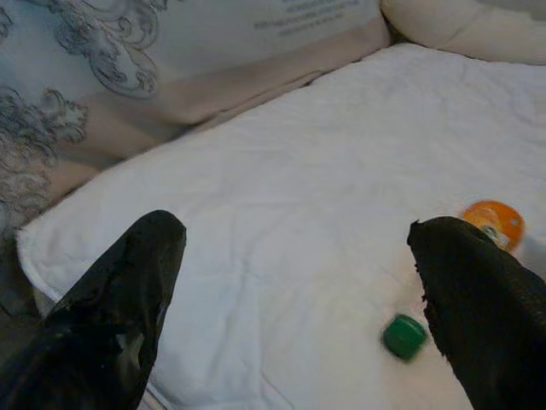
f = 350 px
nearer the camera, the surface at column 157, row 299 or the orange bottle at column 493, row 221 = the surface at column 157, row 299
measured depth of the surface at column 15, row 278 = 15.8 inches
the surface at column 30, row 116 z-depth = 15.5 inches
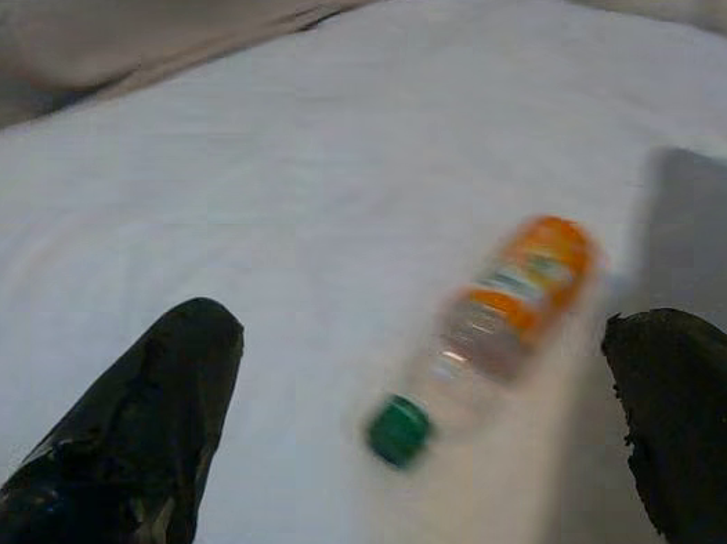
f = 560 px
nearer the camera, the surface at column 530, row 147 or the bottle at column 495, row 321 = the bottle at column 495, row 321
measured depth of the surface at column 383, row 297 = 13.7 inches
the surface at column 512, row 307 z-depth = 12.0 inches
